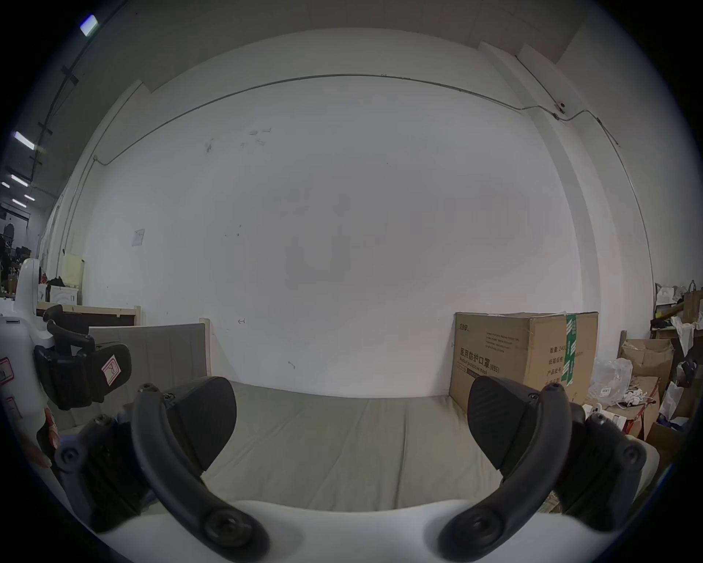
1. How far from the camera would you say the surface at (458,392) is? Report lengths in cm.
92.9
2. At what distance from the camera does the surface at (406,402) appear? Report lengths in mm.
985
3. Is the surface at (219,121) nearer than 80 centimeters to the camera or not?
No
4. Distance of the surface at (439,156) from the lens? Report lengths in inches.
47.7
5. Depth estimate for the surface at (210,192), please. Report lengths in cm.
124.9
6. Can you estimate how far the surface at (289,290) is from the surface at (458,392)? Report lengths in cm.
110.3
